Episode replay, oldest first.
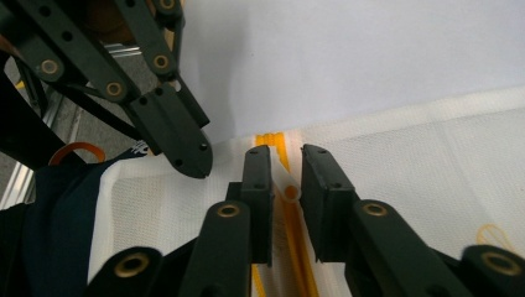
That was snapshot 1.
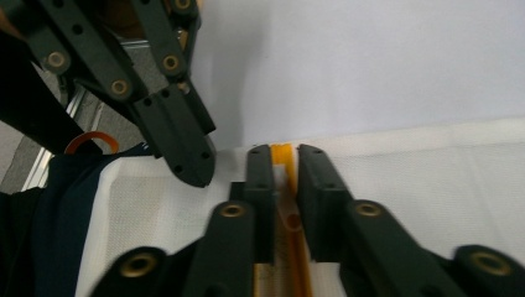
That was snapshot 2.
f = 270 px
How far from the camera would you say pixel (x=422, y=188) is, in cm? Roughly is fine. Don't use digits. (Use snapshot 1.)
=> eleven centimetres
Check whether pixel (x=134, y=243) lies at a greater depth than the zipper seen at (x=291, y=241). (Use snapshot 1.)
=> yes
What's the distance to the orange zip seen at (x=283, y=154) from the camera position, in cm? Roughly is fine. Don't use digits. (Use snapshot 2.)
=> eleven centimetres
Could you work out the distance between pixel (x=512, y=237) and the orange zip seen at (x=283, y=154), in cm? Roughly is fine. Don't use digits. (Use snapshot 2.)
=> nine centimetres
